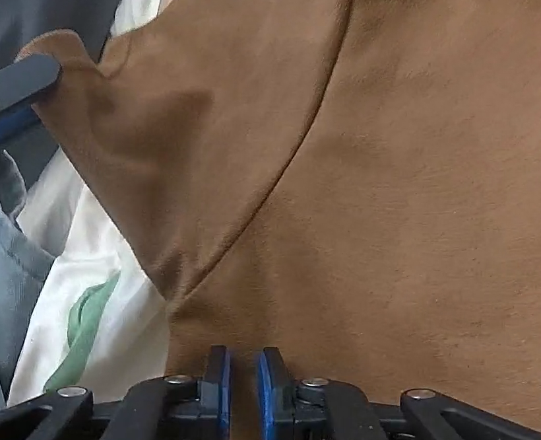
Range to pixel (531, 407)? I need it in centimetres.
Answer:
~12.0 cm.
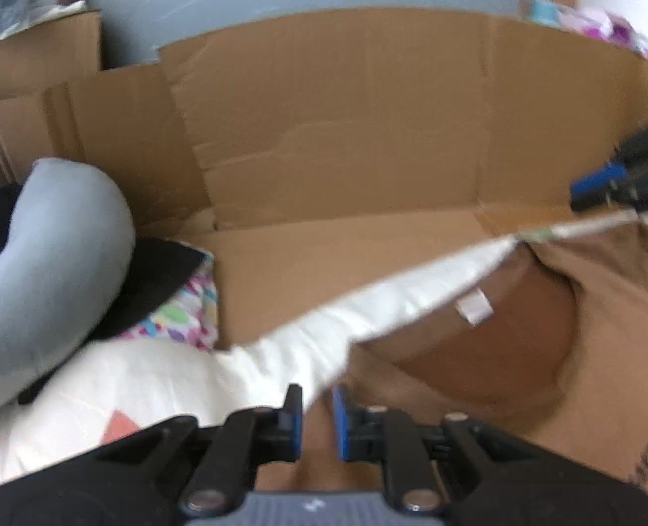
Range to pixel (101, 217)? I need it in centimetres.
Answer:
~24.8 cm.
